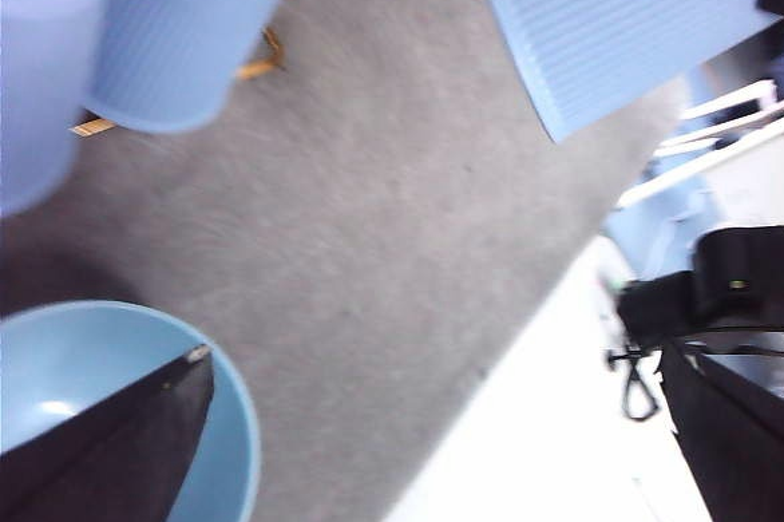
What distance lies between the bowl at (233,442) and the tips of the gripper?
The bowl at (233,442) is 6.6 in away.
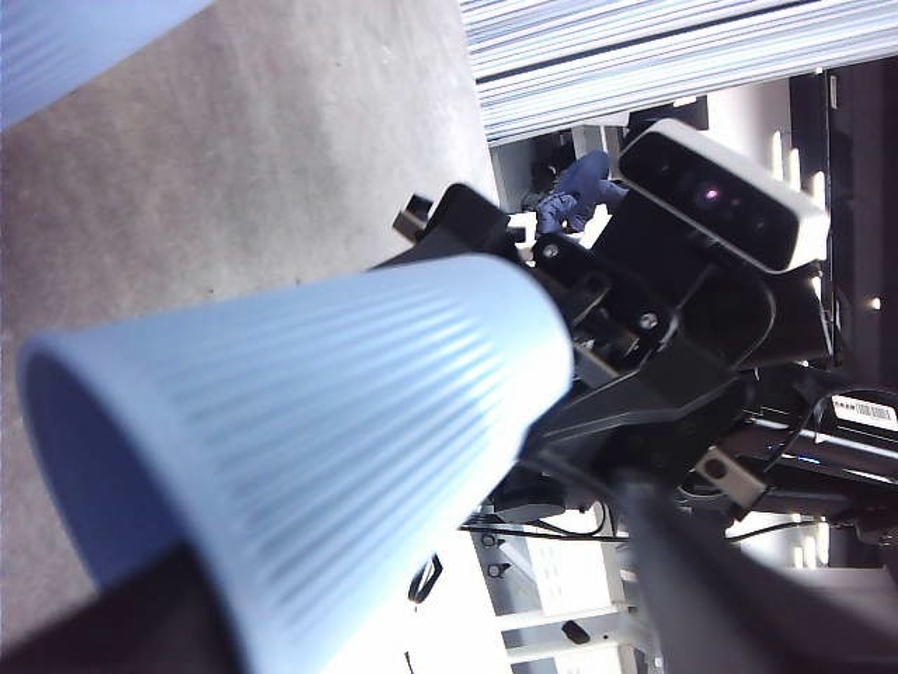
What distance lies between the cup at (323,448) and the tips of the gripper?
The cup at (323,448) is 1.4 in away.
